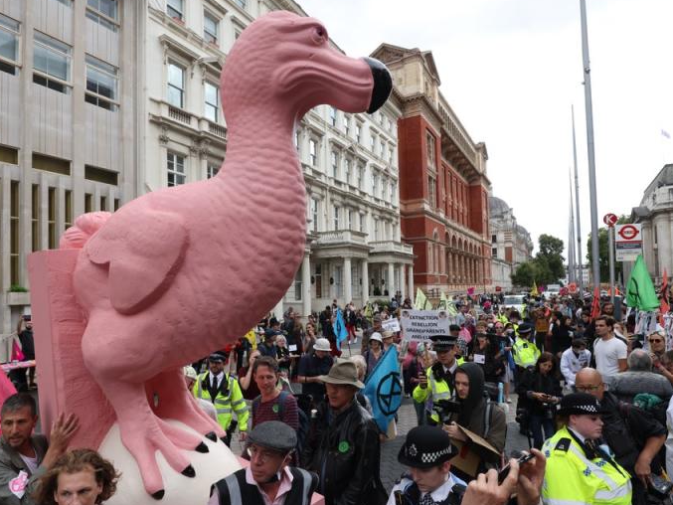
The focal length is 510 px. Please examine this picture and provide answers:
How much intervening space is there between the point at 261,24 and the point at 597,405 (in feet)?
8.70

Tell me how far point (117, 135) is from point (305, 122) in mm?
11342

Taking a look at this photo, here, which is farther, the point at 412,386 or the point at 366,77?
the point at 412,386

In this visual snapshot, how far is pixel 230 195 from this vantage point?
248 centimetres

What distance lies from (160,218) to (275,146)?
0.68m

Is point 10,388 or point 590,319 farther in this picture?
point 590,319

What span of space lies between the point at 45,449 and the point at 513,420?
7.25 m

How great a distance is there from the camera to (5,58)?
12.8 m

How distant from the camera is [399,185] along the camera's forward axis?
41150 mm

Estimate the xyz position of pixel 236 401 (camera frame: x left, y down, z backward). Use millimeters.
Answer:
(1028, 1516, -5060)

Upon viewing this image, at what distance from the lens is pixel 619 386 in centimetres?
441

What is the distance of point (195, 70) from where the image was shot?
19.1 meters

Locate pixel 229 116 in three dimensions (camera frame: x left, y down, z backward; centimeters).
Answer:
(58, -73, -272)

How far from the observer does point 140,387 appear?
2.47 m

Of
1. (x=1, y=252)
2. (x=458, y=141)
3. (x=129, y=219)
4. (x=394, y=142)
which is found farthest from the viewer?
(x=458, y=141)

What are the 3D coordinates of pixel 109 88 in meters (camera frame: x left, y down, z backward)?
(7.27, -5.23, -15.87)

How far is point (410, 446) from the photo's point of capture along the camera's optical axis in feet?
7.06

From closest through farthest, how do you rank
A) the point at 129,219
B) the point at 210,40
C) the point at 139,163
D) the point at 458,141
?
the point at 129,219, the point at 139,163, the point at 210,40, the point at 458,141

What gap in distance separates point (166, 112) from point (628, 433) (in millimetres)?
16989

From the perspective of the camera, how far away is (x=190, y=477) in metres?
2.38

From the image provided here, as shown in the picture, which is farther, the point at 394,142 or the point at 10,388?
the point at 394,142

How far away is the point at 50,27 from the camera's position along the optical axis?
14.0 meters

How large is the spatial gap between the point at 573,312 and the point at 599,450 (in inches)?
631
